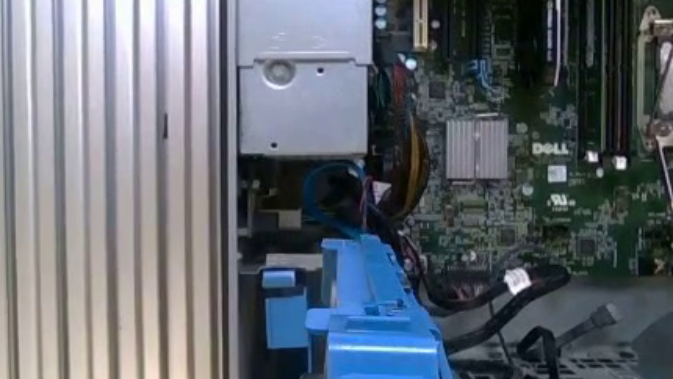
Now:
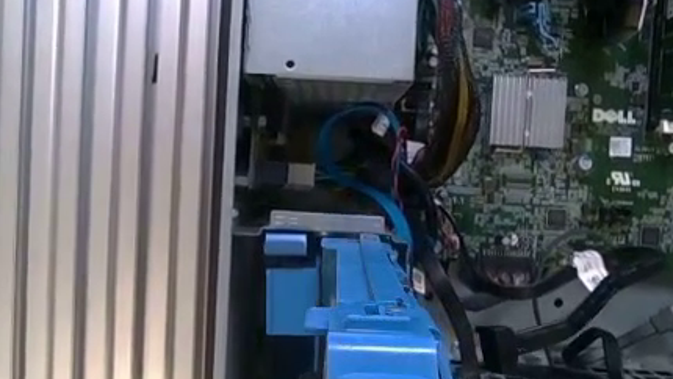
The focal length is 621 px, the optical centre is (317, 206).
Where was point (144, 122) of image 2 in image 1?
[159, 173]
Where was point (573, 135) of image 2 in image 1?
[517, 166]
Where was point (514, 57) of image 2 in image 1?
[463, 104]
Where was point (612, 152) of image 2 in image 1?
[550, 179]
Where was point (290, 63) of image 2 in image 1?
[274, 144]
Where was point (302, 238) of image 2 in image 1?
[291, 274]
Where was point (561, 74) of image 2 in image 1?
[503, 116]
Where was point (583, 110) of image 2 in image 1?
[524, 144]
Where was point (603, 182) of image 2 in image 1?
[544, 204]
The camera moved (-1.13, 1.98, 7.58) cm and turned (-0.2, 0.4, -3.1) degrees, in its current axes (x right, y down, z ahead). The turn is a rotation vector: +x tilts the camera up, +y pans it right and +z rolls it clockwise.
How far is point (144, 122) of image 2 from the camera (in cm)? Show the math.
Match in image 1: (159, 173)
Lens distortion: small
Without the rotation = (159, 173) rotated by (0.2, -0.4, 3.1) degrees = (156, 162)
Parallax in y = 162 − 122 = 40 px
Pixels from centre = 162 − 206 = -44 px
Depth = (focal length × move down − pixels from centre × move ahead) ÷ parallax = (621 × 1.98 − (-44) × 7.58) ÷ 40 = (1229.58 − (-333.52)) ÷ 40 = 1563.1 ÷ 40 = 39.1 cm
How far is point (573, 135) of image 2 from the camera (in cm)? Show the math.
Match in image 1: (517, 166)
Lens distortion: small
Without the rotation = (517, 166) rotated by (0.2, -0.4, 3.1) degrees = (514, 175)
Parallax in x = 514 − 573 = -59 px
Pixels from centre = 514 − 317 = 197 px
Depth = (focal length × move right − pixels from centre × move ahead) ÷ parallax = (621 × (-1.13) − 197 × 7.58) ÷ (-59) = (-701.73 − 1493.26) ÷ (-59) = -2194.99 ÷ (-59) = 37.2 cm
